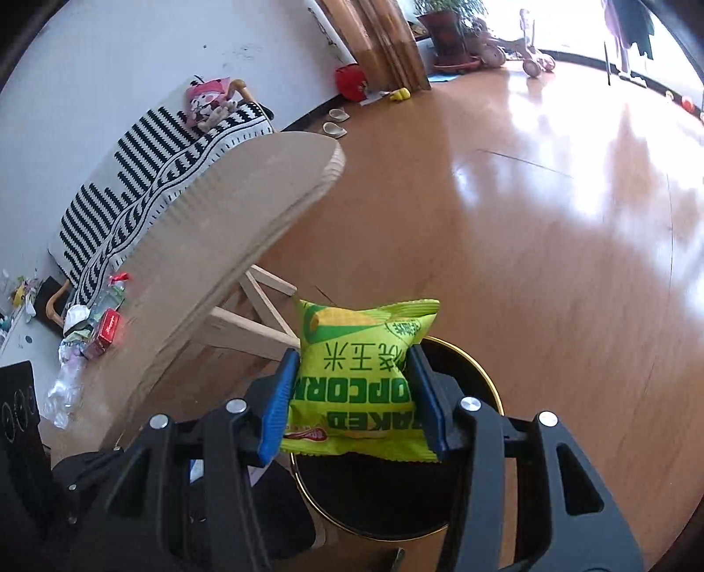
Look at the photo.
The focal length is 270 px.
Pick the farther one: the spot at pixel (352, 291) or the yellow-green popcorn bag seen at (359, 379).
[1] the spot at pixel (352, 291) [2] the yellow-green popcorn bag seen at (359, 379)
1
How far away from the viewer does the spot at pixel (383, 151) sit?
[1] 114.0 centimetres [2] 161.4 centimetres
1
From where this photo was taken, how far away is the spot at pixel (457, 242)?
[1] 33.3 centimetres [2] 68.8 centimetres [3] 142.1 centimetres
2
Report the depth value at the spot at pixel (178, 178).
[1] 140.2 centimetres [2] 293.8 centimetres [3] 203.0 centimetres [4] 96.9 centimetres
4
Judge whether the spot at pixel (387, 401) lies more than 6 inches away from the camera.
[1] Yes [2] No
2
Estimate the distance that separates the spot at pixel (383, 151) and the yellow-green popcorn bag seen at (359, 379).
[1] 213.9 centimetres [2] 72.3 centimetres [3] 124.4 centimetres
3
